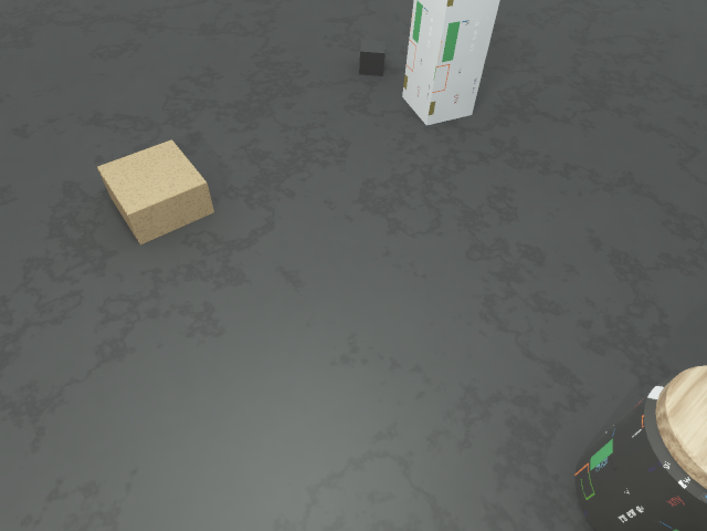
Input: Find the difference in distance from the camera, the cube @ (x=372, y=58) versus pixel (x=514, y=364).
Output: 26.6 cm.
Input: Need depth of the box @ (x=157, y=190) from the camera.
Output: 49.3 cm.
Input: From where this photo was taken, how far away is pixel (x=248, y=12)?
Output: 82.9 cm.
Input: Give me the depth of pixel (x=417, y=16).
Output: 59.3 cm.
Input: Distance between the box @ (x=157, y=190) and the cube @ (x=372, y=58) please
Output: 36.7 cm.
Input: If I'm looking through this camera, how far away is pixel (x=673, y=498)?
Output: 27.4 cm.
Input: So which is further, pixel (x=277, y=278) or pixel (x=115, y=382)?
Output: Pixel (x=277, y=278).
Input: Would pixel (x=120, y=189) be more than 30 cm from the camera in this shot? Return a boolean.
Output: True
